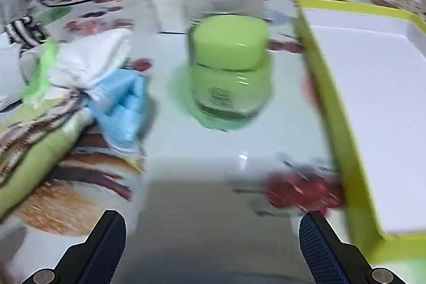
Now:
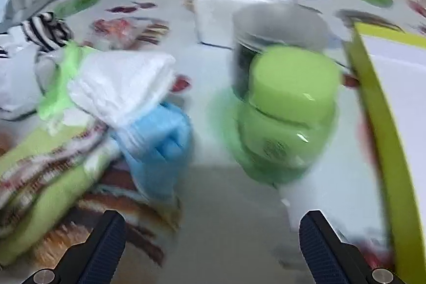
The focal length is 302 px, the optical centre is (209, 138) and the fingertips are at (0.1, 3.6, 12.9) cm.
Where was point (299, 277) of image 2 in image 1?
[250, 200]
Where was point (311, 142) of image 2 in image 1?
[251, 85]
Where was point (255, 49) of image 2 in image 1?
[200, 22]
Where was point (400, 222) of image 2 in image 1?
[343, 151]
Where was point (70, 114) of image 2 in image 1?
[50, 91]
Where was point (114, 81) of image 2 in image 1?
[83, 54]
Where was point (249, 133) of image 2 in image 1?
[199, 90]
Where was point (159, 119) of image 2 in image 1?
[120, 76]
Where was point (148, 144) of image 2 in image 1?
[111, 95]
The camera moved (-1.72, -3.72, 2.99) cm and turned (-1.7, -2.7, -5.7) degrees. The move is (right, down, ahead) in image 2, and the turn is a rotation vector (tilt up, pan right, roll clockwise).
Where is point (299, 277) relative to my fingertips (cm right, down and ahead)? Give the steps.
Same point in image 1: (250, 200)
Lens distortion: too large to triangulate
Estimated depth ≈ 13.4 cm
Right of the camera ≈ 4.4 cm
Down from the camera ≈ 6.9 cm
From the fingertips = (right, down, depth) - fingertips = (4.4, 6.9, 13.4) - (0.1, 3.6, 12.9) = (4.3, 3.3, 0.5) cm
If I closed now, would that point be between the fingertips? no
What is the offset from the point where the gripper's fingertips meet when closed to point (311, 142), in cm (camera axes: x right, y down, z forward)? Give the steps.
Same point in image 1: (251, 85)
Lens distortion: small
With the camera's turn undone = (251, 85) rotated by (1.7, 2.7, 5.7) degrees = (271, 80)
Disparity in y = 80 - 142 = -62 px
Pixels from centre = 80 - 138 = -58 px
Depth = (focal length · move down - pixels from centre · move ahead) / disparity = (302 · (-3.72) - (-58) · 2.99) / (-62) = (-1123.44 - (-173.42)) / (-62) = -950.02 / (-62) = 15.3 cm
Right of the camera ≈ 5.4 cm
Down from the camera ≈ 0.2 cm
From the fingertips = (right, down, depth) - fingertips = (5.4, 0.2, 15.3) - (0.1, 3.6, 12.9) = (5.3, -3.4, 2.4) cm
If I closed now, would that point be between the fingertips? no
